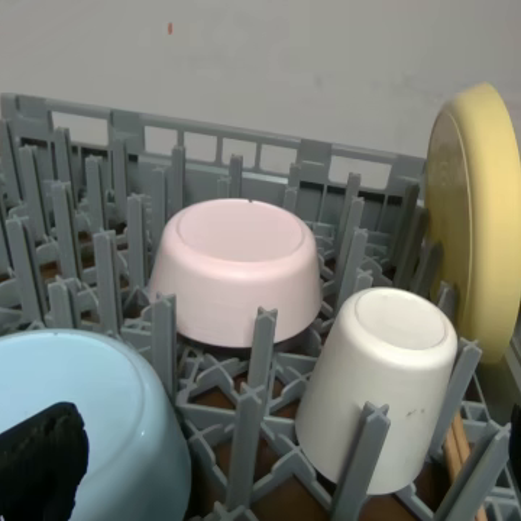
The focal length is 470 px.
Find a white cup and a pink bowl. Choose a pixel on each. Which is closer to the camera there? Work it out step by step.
White cup: at (384, 366), depth ≈ 21.3 cm
Pink bowl: at (236, 262), depth ≈ 29.1 cm
Depths: 21.3 < 29.1
Closer to the camera: white cup
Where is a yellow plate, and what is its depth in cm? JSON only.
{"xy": [473, 196], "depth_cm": 25.3}
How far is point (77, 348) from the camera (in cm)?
21.0
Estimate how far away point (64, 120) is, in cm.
52.2
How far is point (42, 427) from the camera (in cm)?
8.2
